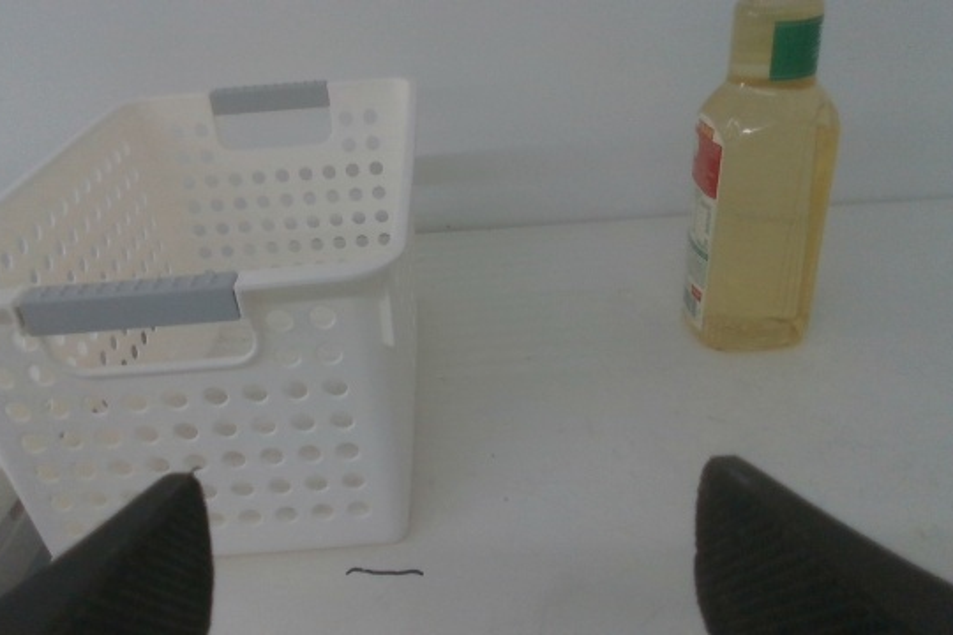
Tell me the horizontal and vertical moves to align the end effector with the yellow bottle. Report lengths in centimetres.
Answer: 15.4 to the right and 1.4 up
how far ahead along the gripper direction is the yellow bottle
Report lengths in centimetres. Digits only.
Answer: 27.6
